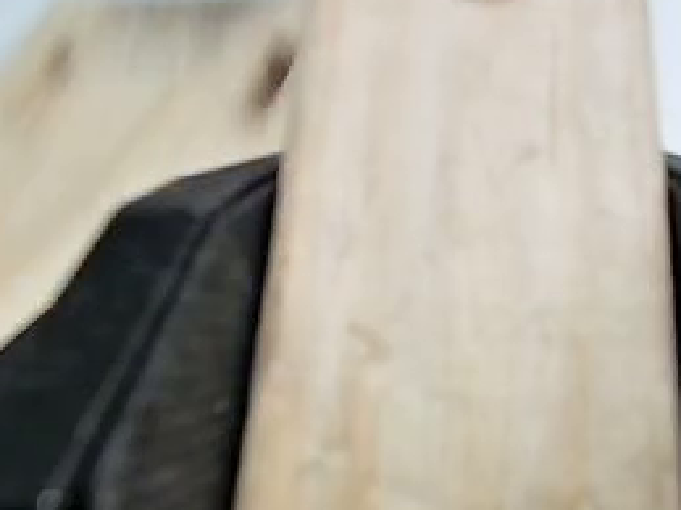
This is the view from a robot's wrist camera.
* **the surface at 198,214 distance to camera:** 3 in.
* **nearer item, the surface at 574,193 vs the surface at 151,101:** The surface at 574,193.
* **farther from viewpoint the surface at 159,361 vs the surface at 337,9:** The surface at 337,9.
